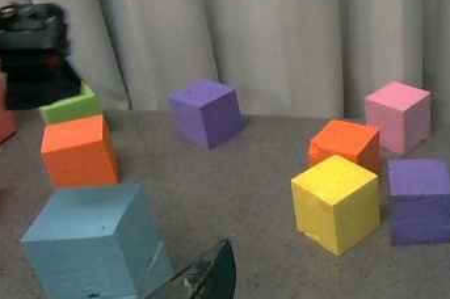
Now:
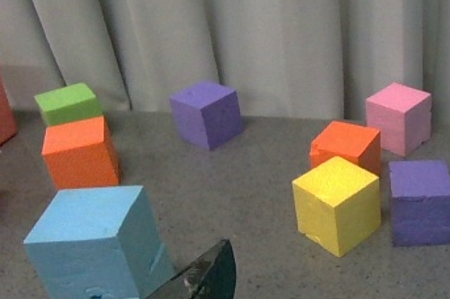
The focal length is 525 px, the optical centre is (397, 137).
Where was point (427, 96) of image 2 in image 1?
[426, 94]
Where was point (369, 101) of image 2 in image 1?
[368, 100]
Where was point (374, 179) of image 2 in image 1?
[373, 177]
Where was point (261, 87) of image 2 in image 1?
[261, 85]
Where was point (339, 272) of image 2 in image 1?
[337, 270]
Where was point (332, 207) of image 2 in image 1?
[331, 206]
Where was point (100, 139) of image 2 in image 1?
[99, 138]
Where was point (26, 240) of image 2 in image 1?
[24, 239]
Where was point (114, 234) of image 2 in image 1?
[112, 232]
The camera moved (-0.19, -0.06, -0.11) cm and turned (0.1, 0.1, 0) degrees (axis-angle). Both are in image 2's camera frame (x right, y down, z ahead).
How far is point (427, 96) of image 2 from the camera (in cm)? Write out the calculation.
Match in image 1: (426, 94)
Lens distortion: small
Corrected for the turn = (426, 94) rotated by (-0.1, -0.1, 0) degrees = (425, 95)
Shift in x = 425 - 427 = -2 px, too small to triangulate
Depth by eye: about 65.8 cm
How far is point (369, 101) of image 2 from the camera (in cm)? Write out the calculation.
Match in image 1: (368, 100)
Lens distortion: small
Corrected for the turn = (368, 100) rotated by (-0.1, -0.1, 0) degrees = (367, 101)
Shift in x = 367 - 369 = -2 px, too small to triangulate
Depth by eye: about 65.0 cm
